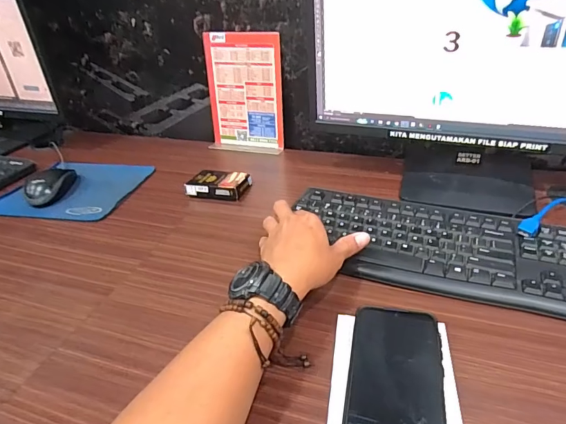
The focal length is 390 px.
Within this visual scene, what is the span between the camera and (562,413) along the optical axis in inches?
12.21

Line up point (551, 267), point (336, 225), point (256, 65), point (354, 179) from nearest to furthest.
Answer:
point (551, 267), point (336, 225), point (354, 179), point (256, 65)

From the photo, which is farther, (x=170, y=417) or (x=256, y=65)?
(x=256, y=65)

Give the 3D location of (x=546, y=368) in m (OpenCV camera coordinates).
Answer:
(0.237, 0.140, 0.342)

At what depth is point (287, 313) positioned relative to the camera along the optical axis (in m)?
0.346

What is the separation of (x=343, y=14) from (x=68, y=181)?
518 mm

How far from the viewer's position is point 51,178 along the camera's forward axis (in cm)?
67.2

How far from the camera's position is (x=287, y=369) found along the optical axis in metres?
0.369

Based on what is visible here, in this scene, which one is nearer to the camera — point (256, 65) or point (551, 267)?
point (551, 267)

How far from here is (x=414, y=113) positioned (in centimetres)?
57.2

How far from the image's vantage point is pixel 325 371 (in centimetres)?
36.1

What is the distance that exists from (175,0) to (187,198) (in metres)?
0.377

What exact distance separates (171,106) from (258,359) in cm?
68.4

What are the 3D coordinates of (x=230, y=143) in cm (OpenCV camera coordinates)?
(-10.7, -14.1, 82.1)

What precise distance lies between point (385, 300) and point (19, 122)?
92.5 centimetres

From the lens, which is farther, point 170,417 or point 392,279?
point 392,279

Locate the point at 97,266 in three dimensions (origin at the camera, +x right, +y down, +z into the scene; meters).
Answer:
(-0.234, 0.069, 0.514)

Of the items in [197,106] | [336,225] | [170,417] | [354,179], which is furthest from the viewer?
[197,106]

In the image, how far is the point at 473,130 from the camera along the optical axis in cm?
54.9

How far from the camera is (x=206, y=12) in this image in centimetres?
72.1

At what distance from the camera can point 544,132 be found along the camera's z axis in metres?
0.515

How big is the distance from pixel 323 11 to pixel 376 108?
15.9 cm

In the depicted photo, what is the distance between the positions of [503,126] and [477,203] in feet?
0.369
